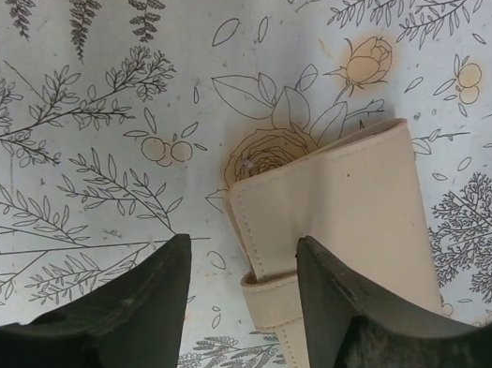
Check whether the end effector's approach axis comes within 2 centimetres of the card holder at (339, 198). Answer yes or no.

no

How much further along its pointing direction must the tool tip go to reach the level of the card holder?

1.5 centimetres

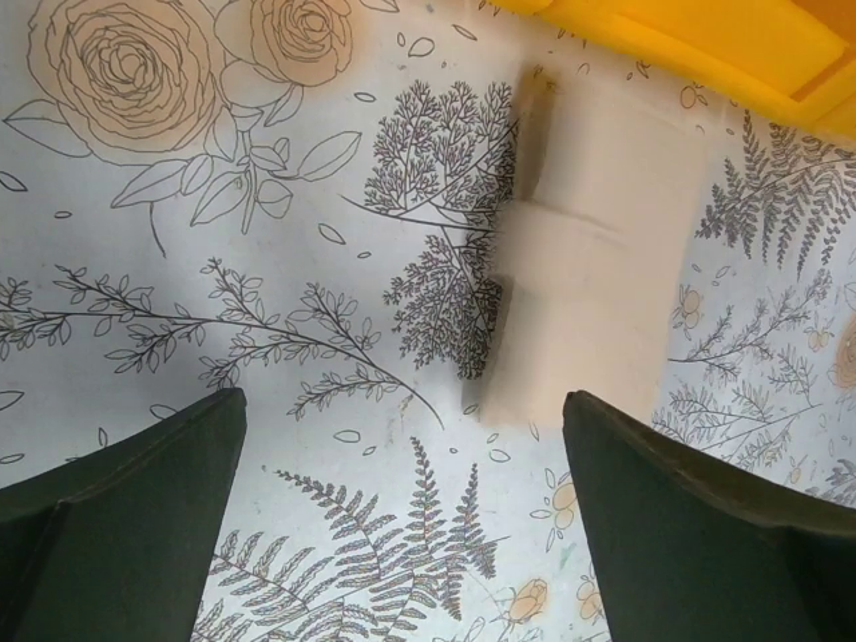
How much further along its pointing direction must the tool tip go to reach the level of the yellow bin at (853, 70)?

9.3 centimetres

